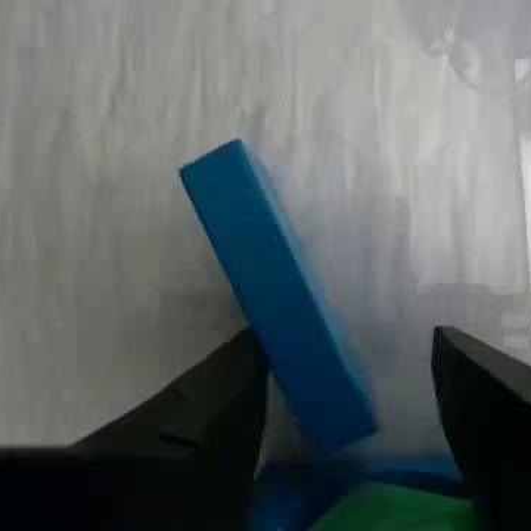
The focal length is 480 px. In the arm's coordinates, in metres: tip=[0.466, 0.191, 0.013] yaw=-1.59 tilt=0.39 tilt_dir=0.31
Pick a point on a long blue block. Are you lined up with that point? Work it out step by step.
Long blue block: at (278, 295)
Where the gripper would land: (348, 347)
Gap right in the picture ≈ -0.013 m
Gap up in the picture ≈ 0.012 m
Picture right, in the arm's axes = (cos(yaw), sin(yaw)) = (cos(-1.59), sin(-1.59)) = (-0.019, -1.000)
Picture up, in the arm's axes = (-sin(yaw), cos(yaw)) = (1.000, -0.019)
Move = gap right × picture right + gap up × picture up = -0.013 × (-0.019, -1.000) + 0.012 × (1.000, -0.019) = (0.012, 0.013) m
New position = tip + move = (0.466, 0.191) + (0.012, 0.013) = (0.478, 0.204) m
Distance to move = √(0.012² + 0.013²) = 0.018 m
Lined up (within 0.02 m)? 0.018 < 0.02, so yes
